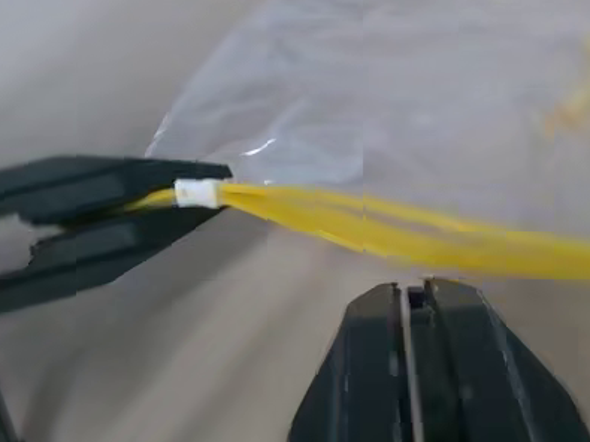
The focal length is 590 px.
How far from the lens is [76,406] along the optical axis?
178 millimetres

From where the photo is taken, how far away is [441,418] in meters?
0.064

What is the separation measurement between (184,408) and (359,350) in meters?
0.110

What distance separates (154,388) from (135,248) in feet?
0.141

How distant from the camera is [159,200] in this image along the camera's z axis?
0.606 ft

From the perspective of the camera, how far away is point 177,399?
0.560 feet

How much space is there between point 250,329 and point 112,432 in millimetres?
49

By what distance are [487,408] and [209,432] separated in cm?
11.6

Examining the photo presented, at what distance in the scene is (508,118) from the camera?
0.189 metres

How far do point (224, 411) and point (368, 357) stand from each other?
104mm

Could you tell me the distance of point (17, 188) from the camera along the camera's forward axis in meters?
0.176

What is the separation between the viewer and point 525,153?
17.9 cm

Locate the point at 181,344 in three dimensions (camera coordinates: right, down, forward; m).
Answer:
(-0.034, 0.037, 0.180)

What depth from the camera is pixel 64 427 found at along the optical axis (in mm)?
175

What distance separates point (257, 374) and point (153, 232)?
54 millimetres

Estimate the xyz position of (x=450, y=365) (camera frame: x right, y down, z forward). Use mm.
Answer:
(19, 17, 68)

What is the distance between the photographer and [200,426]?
0.164 metres

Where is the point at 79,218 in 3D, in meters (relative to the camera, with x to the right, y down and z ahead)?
(-0.064, 0.000, 0.184)
